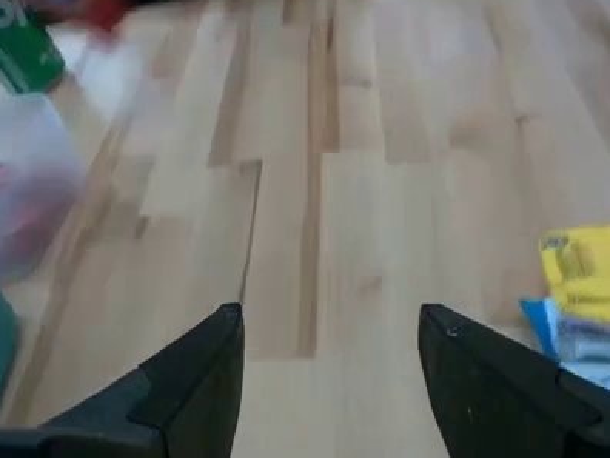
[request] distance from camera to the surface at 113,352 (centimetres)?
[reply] Approx. 28.5 cm.
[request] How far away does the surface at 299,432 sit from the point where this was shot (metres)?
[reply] Approx. 0.238 m.
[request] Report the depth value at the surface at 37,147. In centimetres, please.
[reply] Approx. 33.6 cm.
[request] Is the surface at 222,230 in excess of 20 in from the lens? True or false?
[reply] False.
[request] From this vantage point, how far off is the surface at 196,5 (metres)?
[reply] Approx. 0.544 m.
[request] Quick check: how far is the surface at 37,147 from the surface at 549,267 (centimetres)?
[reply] Approx. 32.8 cm.
